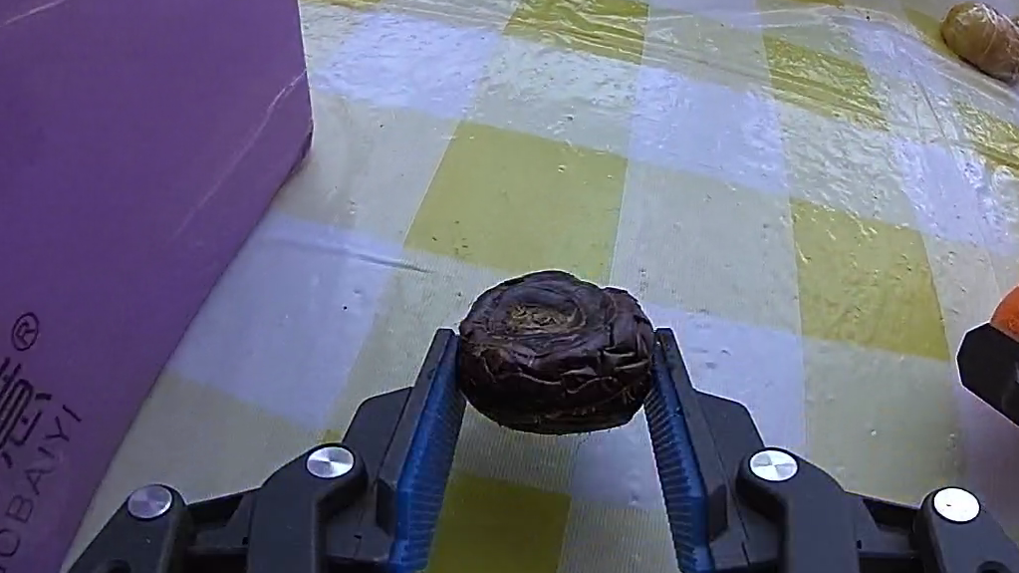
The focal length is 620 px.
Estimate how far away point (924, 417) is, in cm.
14.7
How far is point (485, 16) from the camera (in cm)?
25.0
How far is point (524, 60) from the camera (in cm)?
23.1
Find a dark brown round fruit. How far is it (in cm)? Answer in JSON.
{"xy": [553, 353], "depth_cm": 10.4}
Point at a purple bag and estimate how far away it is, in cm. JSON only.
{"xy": [105, 128], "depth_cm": 8.6}
